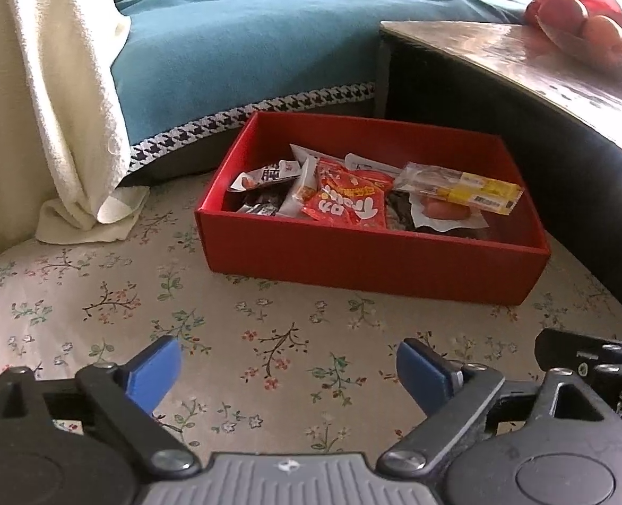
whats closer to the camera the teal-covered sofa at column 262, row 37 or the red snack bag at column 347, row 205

the red snack bag

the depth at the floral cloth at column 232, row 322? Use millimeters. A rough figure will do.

~308 millimetres

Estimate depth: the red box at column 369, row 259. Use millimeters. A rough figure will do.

~306 millimetres

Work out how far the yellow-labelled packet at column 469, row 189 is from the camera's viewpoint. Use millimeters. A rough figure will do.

~333 millimetres

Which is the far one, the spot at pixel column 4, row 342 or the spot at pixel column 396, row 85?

the spot at pixel column 396, row 85

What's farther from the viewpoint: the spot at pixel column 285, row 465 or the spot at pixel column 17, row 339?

the spot at pixel column 17, row 339

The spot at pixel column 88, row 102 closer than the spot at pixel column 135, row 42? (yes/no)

yes

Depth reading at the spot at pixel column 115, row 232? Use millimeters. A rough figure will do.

~376 millimetres

